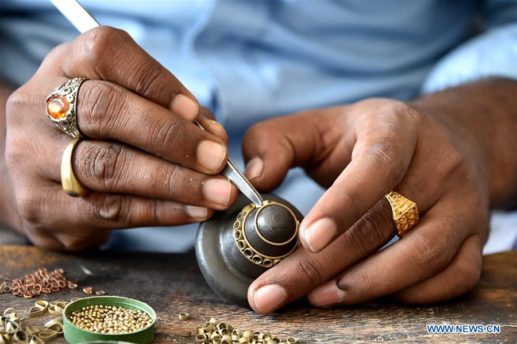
the pile of gold beads at (110, 319) overall length (centimetres)	3.0
depth reading for the pile of gold beads at (110, 319) (centimetres)	29.8
